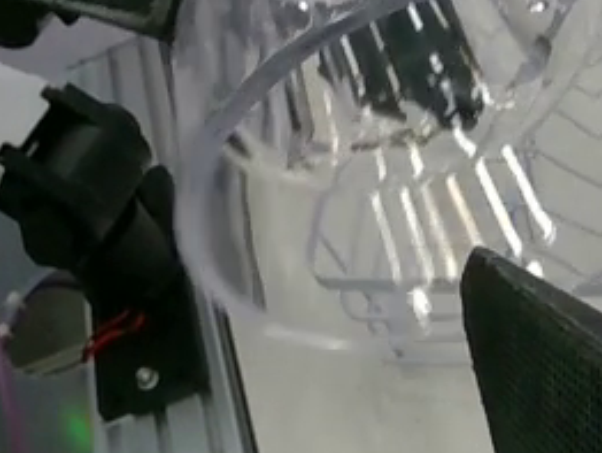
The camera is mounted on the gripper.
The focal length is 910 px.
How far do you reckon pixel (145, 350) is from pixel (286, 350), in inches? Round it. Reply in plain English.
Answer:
Measured in 3D, the distance from pixel (145, 350) to pixel (286, 350) is 3 inches.
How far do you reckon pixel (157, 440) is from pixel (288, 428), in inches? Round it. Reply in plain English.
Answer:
Measured in 3D, the distance from pixel (157, 440) to pixel (288, 428) is 3 inches.
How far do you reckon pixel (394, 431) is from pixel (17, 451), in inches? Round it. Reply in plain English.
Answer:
Measured in 3D, the distance from pixel (394, 431) to pixel (17, 451) is 9 inches.
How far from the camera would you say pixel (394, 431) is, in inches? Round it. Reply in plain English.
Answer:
The camera is separated from pixel (394, 431) by 19 inches.
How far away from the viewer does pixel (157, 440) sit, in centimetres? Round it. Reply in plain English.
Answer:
Seen from the camera, pixel (157, 440) lies at a depth of 52 centimetres.
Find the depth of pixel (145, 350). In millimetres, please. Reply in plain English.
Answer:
The z-distance from the camera to pixel (145, 350) is 555 millimetres.
